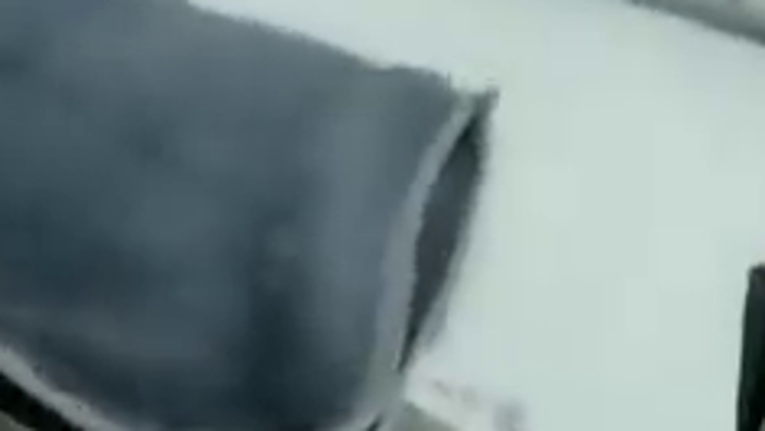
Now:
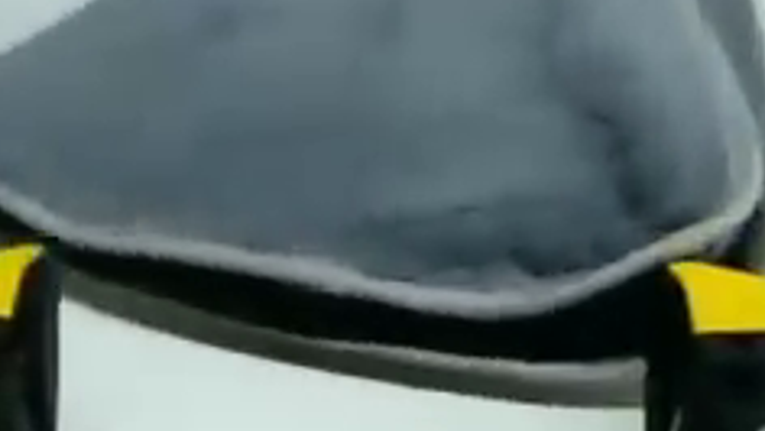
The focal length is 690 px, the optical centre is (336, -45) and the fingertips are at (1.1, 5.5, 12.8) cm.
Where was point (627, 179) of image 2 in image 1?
[268, 377]
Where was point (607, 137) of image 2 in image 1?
[272, 332]
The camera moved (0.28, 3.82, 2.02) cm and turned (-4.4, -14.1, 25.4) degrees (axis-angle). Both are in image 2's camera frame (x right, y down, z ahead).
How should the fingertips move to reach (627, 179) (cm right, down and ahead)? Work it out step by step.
In image 1: (268, 377)
Lens distortion: too large to triangulate
Depth ~ 13.9 cm
Right of the camera ~ 6.5 cm
Down from the camera ~ 5.0 cm
From the fingertips = (right, down, depth) - fingertips = (6.5, 5.0, 13.9) - (1.1, 5.5, 12.8) = (5.4, -0.5, 1.1) cm
Between the fingers? no
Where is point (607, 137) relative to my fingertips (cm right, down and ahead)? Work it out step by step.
In image 1: (272, 332)
Lens distortion: too large to triangulate
Depth ~ 15.7 cm
Right of the camera ~ 6.7 cm
Down from the camera ~ 4.5 cm
From the fingertips = (right, down, depth) - fingertips = (6.7, 4.5, 15.7) - (1.1, 5.5, 12.8) = (5.6, -1.0, 2.9) cm
Between the fingers? no
